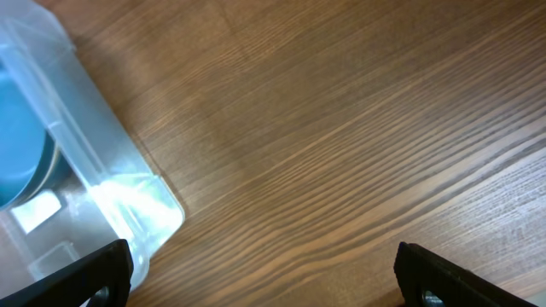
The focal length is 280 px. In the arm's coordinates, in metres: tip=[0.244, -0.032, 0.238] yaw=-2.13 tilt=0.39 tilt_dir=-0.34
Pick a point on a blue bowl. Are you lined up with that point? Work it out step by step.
Blue bowl: at (21, 129)
Where the gripper would land: (289, 171)
Error right in the image ≈ -0.345 m
Error up in the image ≈ 0.050 m
Image right, in the arm's axes = (cos(yaw), sin(yaw)) = (cos(-2.13), sin(-2.13)) = (-0.531, -0.848)
Image up, in the arm's axes = (-sin(yaw), cos(yaw)) = (0.848, -0.531)
Move = error right · image right + error up · image up = -0.345 · (-0.531, -0.848) + 0.050 · (0.848, -0.531) = (0.226, 0.266) m
Target = tip + move = (0.244, -0.032) + (0.226, 0.266) = (0.470, 0.234) m
Distance to move = √(0.226² + 0.266²) = 0.349 m
Lined up (within 0.02 m)? 0.349 ≥ 0.02, so no
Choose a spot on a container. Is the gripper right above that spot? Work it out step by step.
Container: at (113, 203)
Where the gripper would land: (289, 171)
Error right in the image ≈ -0.148 m
Error up in the image ≈ -0.017 m
Image right, in the arm's axes = (cos(yaw), sin(yaw)) = (cos(-2.13), sin(-2.13)) = (-0.531, -0.848)
Image up, in the arm's axes = (-sin(yaw), cos(yaw)) = (0.848, -0.531)
Move = error right · image right + error up · image up = -0.148 · (-0.531, -0.848) + (-0.017) · (0.848, -0.531) = (0.064, 0.135) m
Target = tip + move = (0.244, -0.032) + (0.064, 0.135) = (0.308, 0.103) m
Distance to move = √(0.064² + 0.135²) = 0.149 m
Lined up (within 0.02 m)? 0.149 ≥ 0.02, so no
